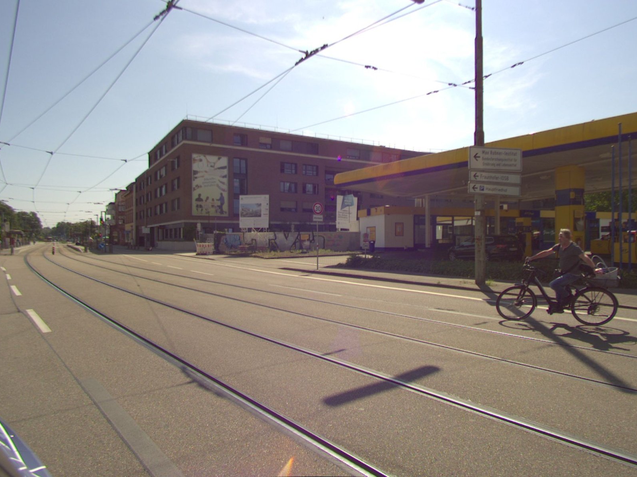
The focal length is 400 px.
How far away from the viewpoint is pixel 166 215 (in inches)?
2451

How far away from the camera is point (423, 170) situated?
20.6 metres

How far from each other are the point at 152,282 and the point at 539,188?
26.4 meters

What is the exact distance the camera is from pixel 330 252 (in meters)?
33.0

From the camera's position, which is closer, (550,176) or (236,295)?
(236,295)

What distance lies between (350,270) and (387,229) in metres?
11.9

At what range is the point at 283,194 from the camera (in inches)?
2394

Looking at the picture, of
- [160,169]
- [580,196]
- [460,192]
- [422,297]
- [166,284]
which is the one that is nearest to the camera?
[422,297]

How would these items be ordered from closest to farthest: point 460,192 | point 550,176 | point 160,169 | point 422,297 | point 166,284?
point 422,297
point 166,284
point 550,176
point 460,192
point 160,169

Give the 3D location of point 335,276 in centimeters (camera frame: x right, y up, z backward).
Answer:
(79, -166, -1796)

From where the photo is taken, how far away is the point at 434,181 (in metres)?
24.1

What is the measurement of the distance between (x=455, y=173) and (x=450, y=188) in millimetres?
6581

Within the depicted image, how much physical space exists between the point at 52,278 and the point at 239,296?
10.5 m

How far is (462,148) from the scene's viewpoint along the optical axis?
18781mm

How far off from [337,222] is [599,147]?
35193 millimetres

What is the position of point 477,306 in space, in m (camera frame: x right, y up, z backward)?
(3.54, -1.47, -8.80)

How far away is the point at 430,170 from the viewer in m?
20.3

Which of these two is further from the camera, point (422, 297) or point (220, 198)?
point (220, 198)

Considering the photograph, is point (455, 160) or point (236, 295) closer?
point (236, 295)

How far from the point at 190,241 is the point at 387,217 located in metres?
31.2

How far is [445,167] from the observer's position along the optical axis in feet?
64.1

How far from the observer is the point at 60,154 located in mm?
18252

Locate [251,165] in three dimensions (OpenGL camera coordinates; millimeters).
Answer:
(-9903, 10527, -58478)
